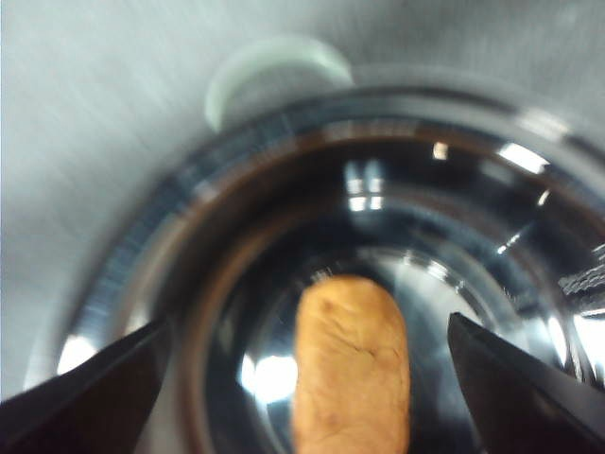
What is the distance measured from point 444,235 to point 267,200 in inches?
3.63

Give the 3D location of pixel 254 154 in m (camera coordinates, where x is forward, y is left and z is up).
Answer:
(0.183, 0.024, 0.030)

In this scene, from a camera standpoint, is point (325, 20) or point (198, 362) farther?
point (325, 20)

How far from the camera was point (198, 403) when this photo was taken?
0.215 meters

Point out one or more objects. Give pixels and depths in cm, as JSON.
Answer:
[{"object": "potato", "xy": [352, 363], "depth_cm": 17.2}]

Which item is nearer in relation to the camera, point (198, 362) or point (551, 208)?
point (551, 208)

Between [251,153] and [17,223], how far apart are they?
0.792ft

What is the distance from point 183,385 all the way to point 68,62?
0.977 ft

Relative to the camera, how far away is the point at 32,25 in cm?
37.9

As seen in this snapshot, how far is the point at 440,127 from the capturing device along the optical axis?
0.172 m

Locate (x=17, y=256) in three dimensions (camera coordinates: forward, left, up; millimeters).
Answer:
(314, 215, -23)

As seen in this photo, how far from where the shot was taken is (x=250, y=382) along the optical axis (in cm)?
23.9

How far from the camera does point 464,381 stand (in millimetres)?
114

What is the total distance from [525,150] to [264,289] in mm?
149

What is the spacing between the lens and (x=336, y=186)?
0.211 meters

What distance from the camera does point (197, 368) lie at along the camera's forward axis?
0.708 feet

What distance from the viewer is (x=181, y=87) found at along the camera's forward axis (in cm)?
33.7

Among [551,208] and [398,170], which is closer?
[551,208]
